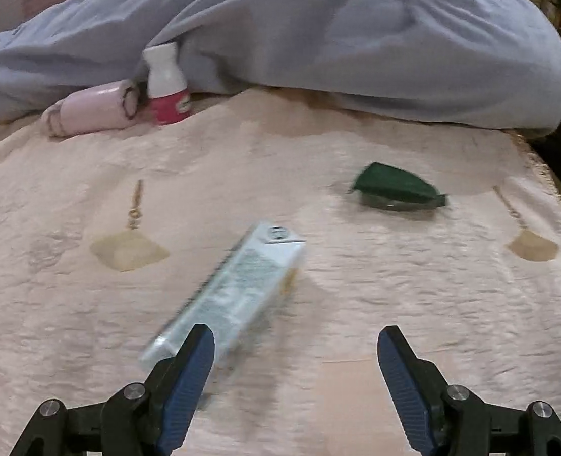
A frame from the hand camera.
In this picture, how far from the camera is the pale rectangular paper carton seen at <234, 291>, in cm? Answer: Around 16.6cm.
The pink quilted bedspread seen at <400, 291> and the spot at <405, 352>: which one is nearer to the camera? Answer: It's the spot at <405, 352>.
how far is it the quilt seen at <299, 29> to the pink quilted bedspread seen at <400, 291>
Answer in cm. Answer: Roughly 27.7cm in a straight line.
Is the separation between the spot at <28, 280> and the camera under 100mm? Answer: Nope.
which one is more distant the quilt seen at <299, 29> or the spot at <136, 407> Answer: The quilt seen at <299, 29> is more distant.
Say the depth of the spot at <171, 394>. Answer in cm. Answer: Somewhere near 7.3cm.
